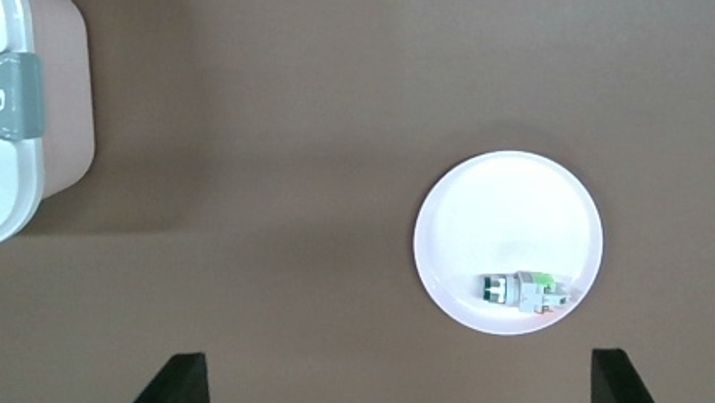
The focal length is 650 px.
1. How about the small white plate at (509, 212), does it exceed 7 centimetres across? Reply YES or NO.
YES
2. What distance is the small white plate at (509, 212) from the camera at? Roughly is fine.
64 centimetres
